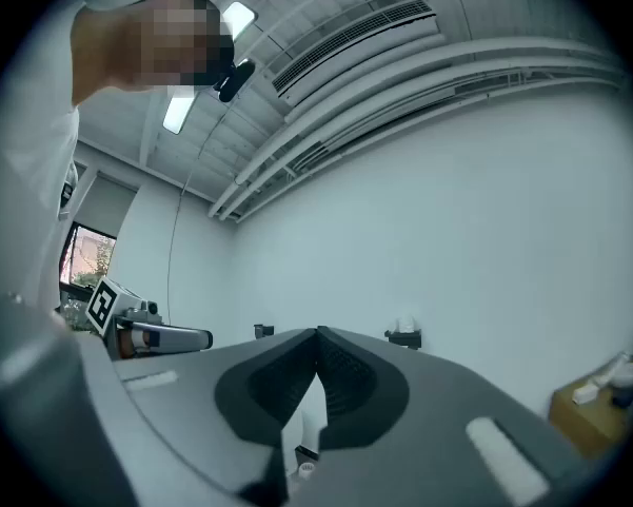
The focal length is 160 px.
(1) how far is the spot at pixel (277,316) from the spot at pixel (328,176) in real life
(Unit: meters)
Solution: 1.402 m.
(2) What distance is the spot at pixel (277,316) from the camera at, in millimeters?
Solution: 1354 mm.
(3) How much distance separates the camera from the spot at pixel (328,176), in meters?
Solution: 1.459 m.
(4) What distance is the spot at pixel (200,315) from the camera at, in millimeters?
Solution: 1763 mm.
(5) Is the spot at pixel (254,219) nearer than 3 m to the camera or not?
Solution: Yes.
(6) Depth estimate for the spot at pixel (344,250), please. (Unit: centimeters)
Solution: 111.3 cm.
